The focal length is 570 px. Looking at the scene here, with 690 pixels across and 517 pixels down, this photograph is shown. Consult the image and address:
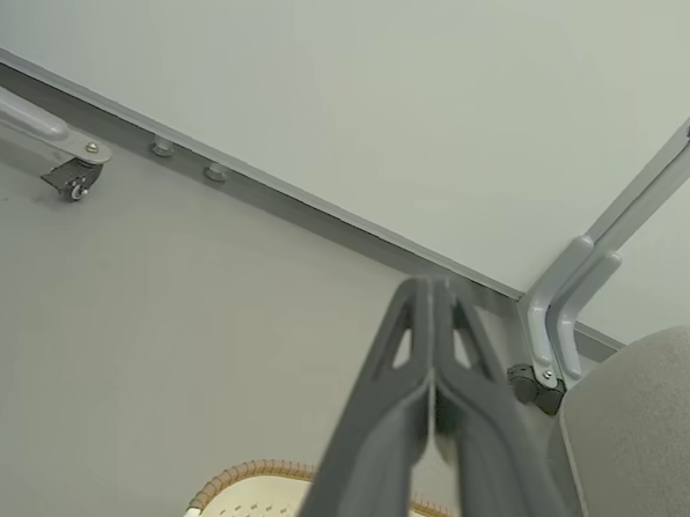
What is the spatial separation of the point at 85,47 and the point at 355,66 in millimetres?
371

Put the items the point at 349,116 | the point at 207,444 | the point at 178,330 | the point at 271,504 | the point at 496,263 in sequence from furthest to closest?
the point at 496,263, the point at 349,116, the point at 178,330, the point at 207,444, the point at 271,504

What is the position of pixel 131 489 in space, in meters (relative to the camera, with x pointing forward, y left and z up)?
(0.566, 0.203, -0.223)

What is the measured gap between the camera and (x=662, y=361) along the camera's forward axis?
633 mm

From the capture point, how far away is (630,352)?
68.6 centimetres

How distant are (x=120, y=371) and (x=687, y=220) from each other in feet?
2.888

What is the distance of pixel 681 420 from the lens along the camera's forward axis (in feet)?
1.849

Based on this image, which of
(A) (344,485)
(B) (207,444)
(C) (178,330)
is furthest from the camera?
(C) (178,330)

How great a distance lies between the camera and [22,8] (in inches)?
31.34

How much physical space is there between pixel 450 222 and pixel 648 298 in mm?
417

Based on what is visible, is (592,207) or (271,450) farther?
(592,207)

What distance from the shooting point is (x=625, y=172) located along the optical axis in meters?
0.866

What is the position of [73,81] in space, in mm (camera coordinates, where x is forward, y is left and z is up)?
(853, 382, 252)

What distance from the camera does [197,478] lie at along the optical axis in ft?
1.968

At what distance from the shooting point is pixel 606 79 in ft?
2.569

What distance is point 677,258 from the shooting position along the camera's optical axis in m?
0.947

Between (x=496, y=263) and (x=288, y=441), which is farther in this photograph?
(x=496, y=263)

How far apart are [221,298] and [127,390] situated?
190mm

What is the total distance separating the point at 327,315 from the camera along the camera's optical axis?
858mm

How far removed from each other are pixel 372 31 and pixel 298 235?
35.3 centimetres

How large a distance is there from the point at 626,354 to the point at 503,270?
0.331 m

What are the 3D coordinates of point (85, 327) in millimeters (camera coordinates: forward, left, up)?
(673, 289, -79)

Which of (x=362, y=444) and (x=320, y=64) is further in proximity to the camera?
(x=320, y=64)
